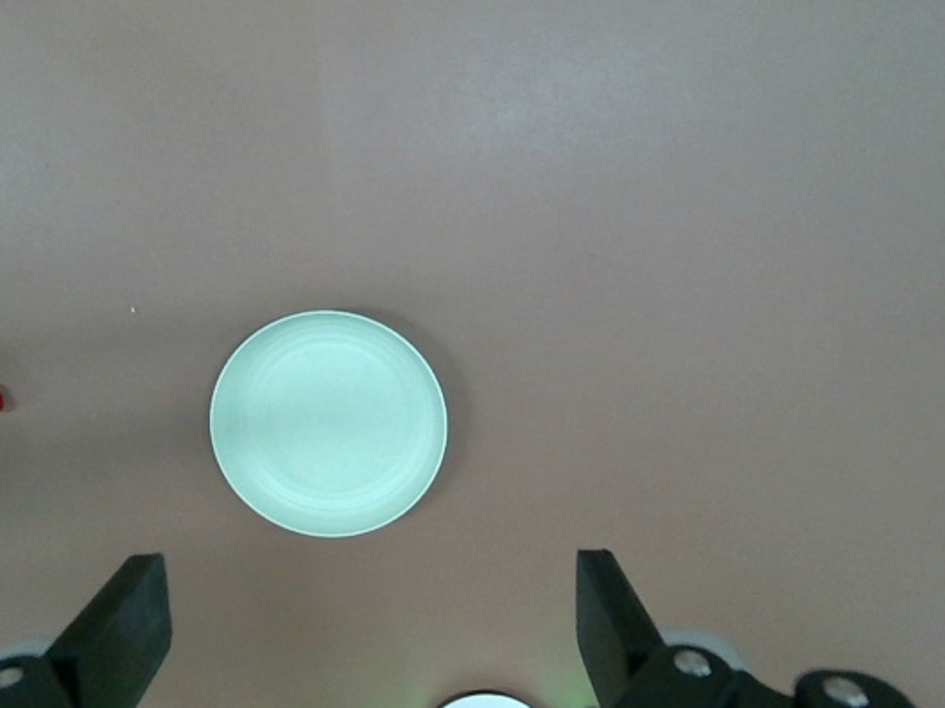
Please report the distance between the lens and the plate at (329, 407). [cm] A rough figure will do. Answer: 67 centimeters
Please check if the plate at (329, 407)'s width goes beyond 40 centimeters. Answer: no
